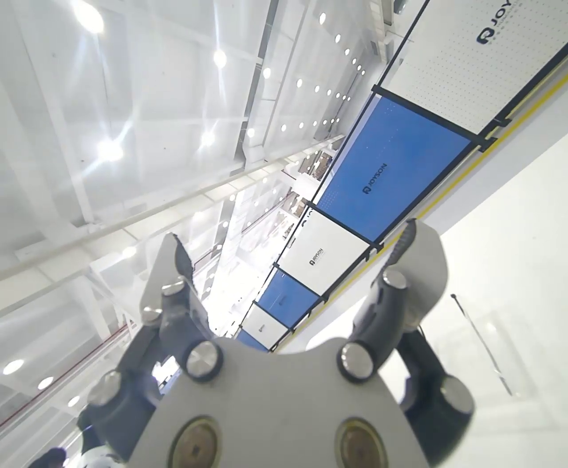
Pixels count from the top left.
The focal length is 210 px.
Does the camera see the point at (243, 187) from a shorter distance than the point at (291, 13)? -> Nope.
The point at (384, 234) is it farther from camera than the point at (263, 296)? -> Nope.
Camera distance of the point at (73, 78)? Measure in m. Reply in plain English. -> Somewhere near 3.81 m.
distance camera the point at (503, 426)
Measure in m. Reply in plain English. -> It's 0.18 m away.
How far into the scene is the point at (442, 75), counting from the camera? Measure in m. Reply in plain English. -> The point at (442, 75) sits about 1.40 m away.
